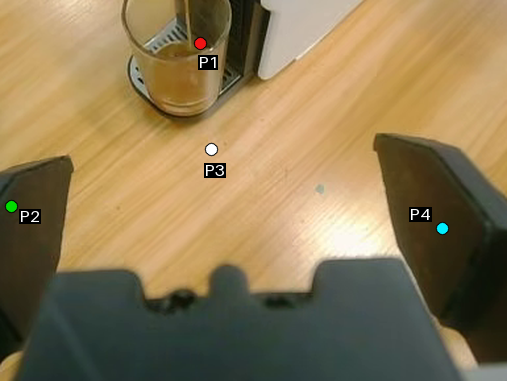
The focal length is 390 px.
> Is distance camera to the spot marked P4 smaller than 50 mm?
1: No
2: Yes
1
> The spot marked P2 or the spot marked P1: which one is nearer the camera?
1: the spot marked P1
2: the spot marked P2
2
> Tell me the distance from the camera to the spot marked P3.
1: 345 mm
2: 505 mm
1
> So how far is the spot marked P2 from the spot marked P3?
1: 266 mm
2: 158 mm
1
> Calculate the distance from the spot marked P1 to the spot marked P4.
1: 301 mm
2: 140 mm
1
